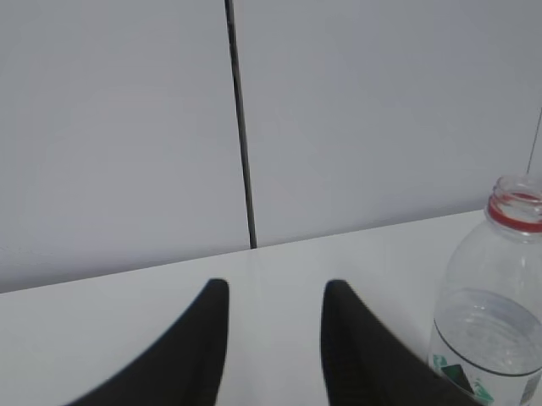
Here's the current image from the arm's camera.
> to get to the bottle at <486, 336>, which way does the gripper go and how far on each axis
0.110 m right, 0.078 m down and 0.077 m forward in the hand's frame.
